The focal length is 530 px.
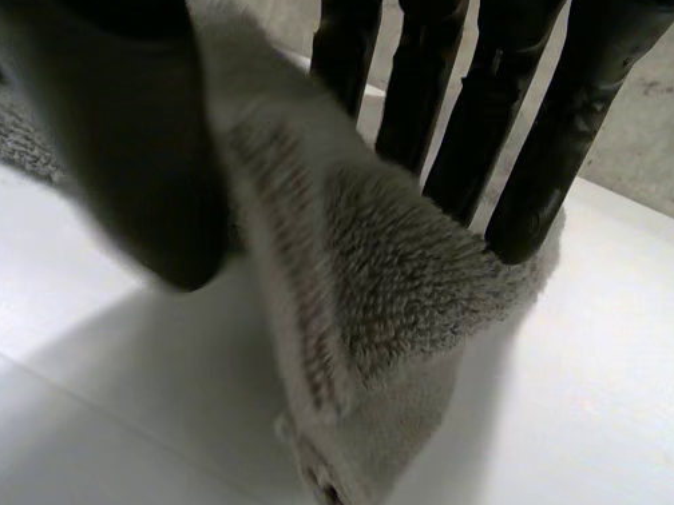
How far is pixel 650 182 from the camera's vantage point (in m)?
0.541

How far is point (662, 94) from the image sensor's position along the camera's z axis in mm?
512

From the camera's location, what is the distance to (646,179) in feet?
1.777

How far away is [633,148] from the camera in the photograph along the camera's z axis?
0.536 m

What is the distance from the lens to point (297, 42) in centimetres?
61.3

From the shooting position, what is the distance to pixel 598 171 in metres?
0.554
